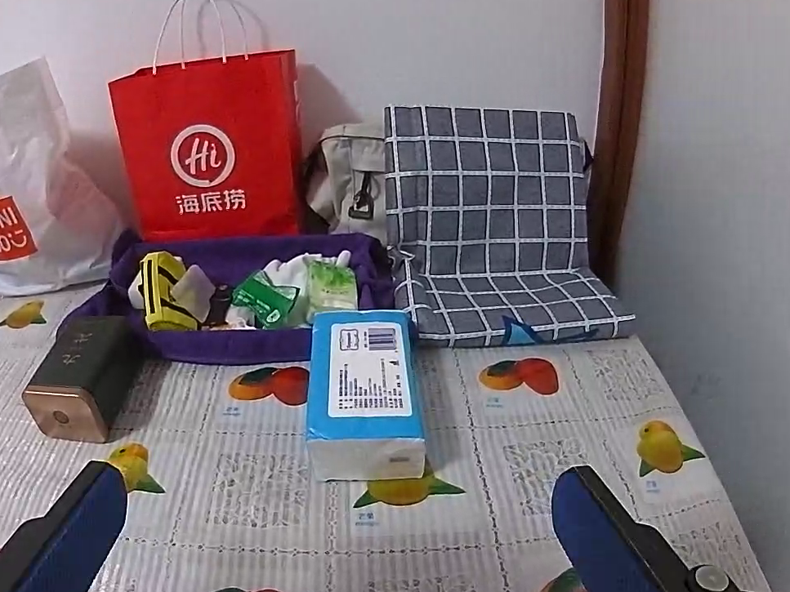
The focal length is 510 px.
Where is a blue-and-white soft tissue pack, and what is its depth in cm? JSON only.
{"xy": [365, 401], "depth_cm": 38.8}
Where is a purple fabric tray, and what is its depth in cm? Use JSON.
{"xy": [200, 344], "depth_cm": 50.3}
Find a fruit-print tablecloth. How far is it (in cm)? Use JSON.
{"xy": [412, 585], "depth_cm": 31.5}
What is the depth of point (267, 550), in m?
0.341
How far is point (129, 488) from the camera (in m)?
0.388
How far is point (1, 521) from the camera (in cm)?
34.8
